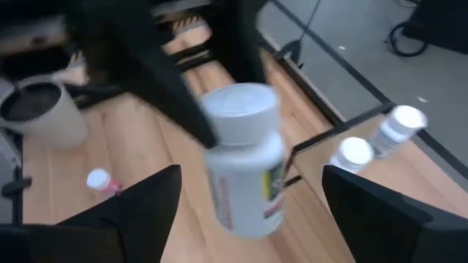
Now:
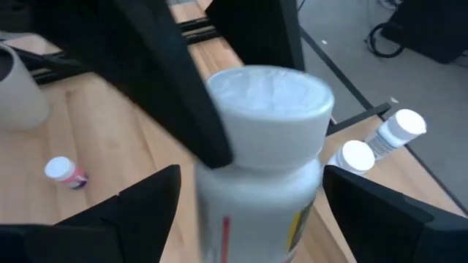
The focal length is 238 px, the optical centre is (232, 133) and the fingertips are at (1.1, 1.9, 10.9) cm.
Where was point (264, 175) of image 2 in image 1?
[243, 149]
